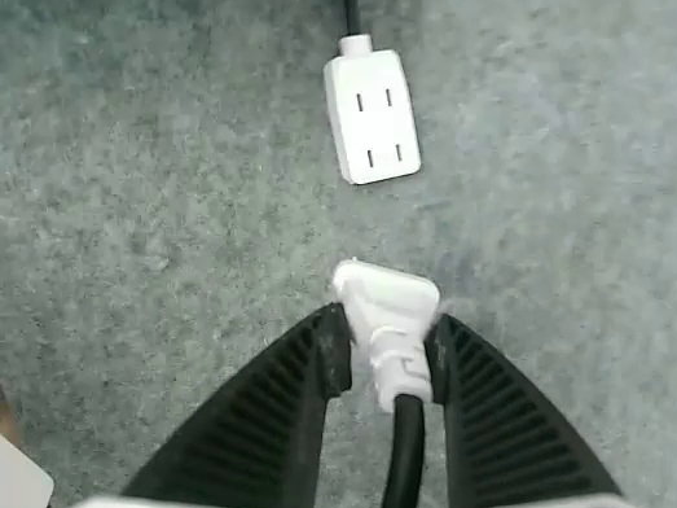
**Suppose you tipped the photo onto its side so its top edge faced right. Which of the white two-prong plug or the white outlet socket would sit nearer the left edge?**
The white two-prong plug.

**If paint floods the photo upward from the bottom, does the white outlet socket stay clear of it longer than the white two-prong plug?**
Yes.

